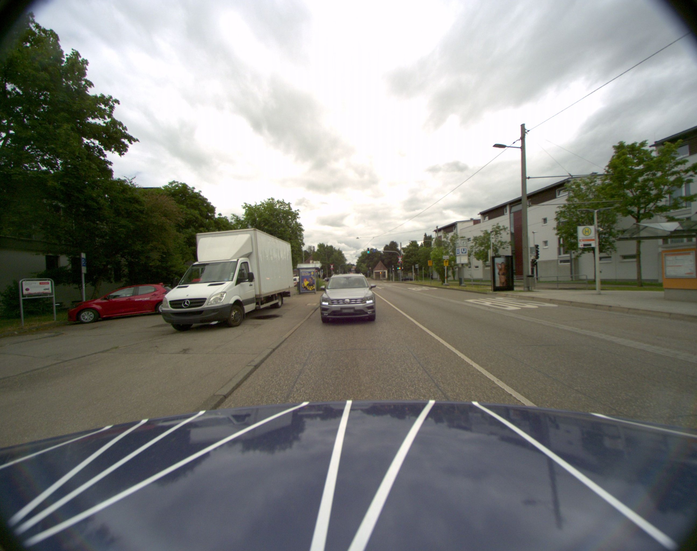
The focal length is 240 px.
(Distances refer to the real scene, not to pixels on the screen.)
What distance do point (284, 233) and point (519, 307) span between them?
4029 cm

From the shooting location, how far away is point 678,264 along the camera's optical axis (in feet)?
27.4

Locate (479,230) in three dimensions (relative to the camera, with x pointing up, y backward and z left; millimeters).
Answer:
(7931, -41123, -21691)

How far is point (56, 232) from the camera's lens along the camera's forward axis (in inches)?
380

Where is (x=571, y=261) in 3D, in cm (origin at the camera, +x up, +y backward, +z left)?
(183, -2620, -2369)

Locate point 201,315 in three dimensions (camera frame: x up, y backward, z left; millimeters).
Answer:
(-1032, -6720, 4077)

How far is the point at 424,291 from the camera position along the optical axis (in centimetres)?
2289

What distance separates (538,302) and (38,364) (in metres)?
16.7

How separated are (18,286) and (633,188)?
34.0m

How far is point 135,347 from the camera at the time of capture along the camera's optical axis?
627 centimetres

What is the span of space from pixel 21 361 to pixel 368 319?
27.1 feet

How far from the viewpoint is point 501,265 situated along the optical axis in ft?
52.0

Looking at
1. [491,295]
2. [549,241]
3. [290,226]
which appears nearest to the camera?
[491,295]

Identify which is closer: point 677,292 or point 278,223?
point 677,292

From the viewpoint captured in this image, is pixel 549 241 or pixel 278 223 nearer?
pixel 549 241

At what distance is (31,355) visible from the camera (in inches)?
233

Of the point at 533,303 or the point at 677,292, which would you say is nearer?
the point at 677,292

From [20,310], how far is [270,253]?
495 inches

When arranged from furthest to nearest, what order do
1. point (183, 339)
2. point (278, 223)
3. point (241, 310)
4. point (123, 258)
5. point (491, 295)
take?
point (278, 223) → point (123, 258) → point (491, 295) → point (241, 310) → point (183, 339)

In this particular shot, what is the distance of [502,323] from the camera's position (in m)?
8.05

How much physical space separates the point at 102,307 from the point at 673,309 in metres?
20.9

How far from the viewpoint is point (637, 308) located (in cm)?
822

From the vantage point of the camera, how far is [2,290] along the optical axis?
13.2m
